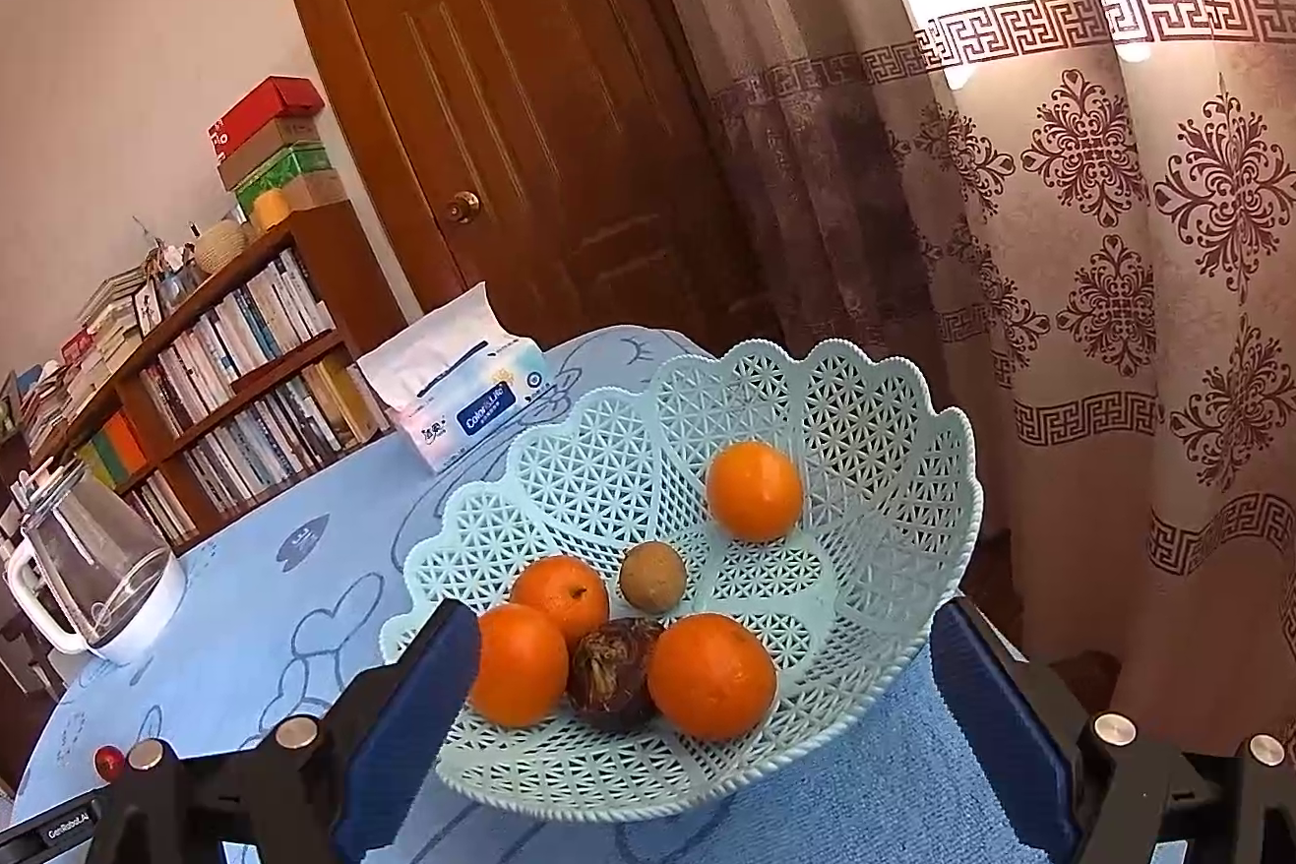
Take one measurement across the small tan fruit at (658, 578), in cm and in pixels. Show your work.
Real size ≈ 2.6 cm
Endpoints: (619, 578), (687, 578)
Size in pixels = 687 − 619 = 68 px
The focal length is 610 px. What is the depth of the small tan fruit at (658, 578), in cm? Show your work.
Depth = focal length × real size / size in pixels = 610 × 2.6 / 68 = 23.3 cm
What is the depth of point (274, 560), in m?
0.42
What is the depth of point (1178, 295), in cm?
29.0
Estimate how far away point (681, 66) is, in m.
1.11
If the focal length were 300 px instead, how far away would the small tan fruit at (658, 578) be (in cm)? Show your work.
Depth = focal length × real size / size in pixels = 300 × 2.6 / 68 = 11.5 cm
